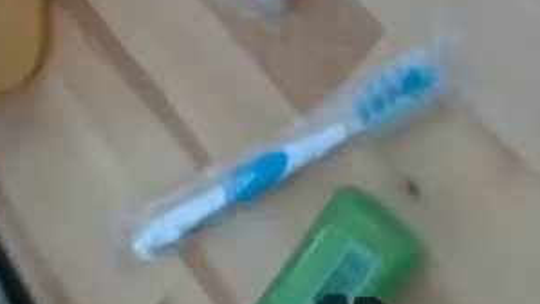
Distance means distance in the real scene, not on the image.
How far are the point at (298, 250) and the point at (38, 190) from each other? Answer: Approximately 18.7 centimeters
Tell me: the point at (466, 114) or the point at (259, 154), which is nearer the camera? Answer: The point at (466, 114)
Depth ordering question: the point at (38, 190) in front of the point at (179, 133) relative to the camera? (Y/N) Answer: N
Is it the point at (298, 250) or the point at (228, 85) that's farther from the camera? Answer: The point at (228, 85)
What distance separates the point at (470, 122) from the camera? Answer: Approximately 20.0 centimeters
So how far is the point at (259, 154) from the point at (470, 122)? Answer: Approximately 8.4 centimeters
